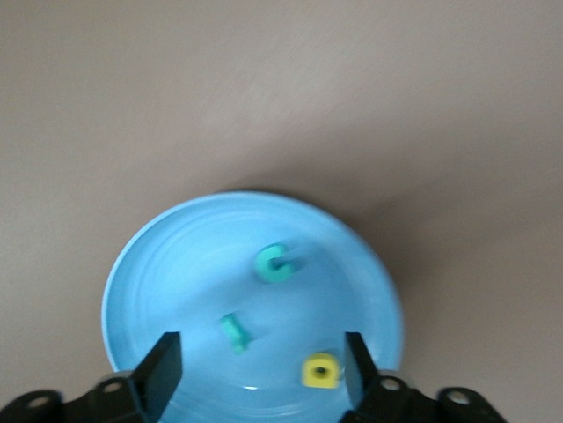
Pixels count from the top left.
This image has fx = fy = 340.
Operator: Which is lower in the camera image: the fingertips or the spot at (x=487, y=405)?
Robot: The spot at (x=487, y=405) is lower in the camera image.
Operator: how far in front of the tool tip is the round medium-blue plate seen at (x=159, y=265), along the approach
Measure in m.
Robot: Around 0.073 metres forward.
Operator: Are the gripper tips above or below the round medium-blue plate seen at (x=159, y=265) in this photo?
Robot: The gripper tips appear below the round medium-blue plate seen at (x=159, y=265) in the photo.
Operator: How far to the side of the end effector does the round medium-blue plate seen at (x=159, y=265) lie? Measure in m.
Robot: Looks like 0.076 metres left.
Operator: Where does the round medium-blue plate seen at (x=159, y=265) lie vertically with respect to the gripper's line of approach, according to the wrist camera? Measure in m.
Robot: You need 0.021 metres up.
